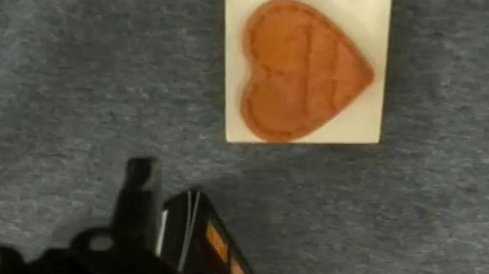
<question>how wide would u say the heart-printed block @ column 312, row 72 is
Give it in centimetres. Number only.</question>
<answer>4.0</answer>
